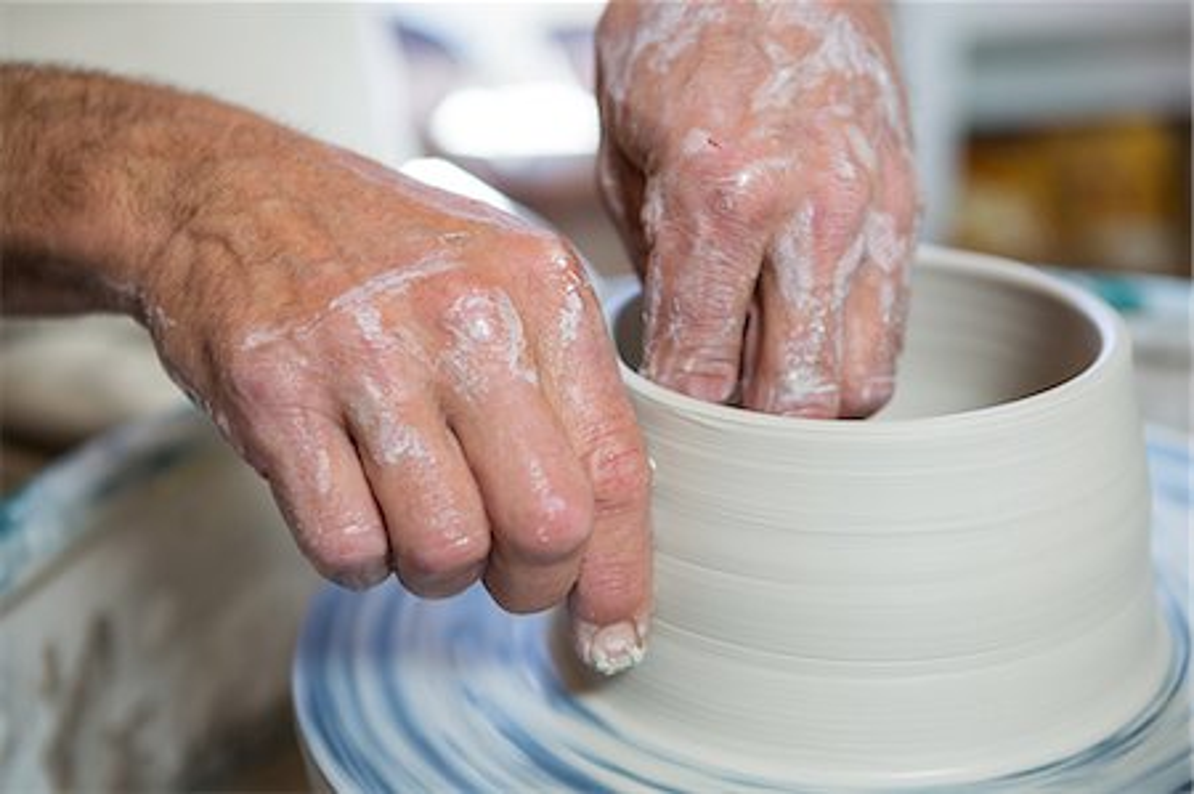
The unfinished clay vessel at pixel (908,553) measures 14.5cm across.
The unfinished clay vessel at pixel (908,553) sits 52.3cm from the camera.
